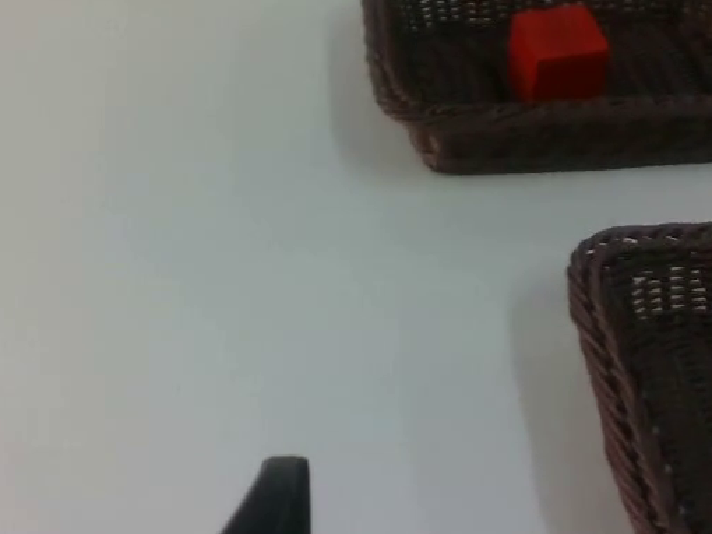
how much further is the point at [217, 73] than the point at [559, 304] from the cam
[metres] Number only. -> 0.147
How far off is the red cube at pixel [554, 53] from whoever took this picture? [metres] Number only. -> 0.543
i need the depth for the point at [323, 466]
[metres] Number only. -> 0.435
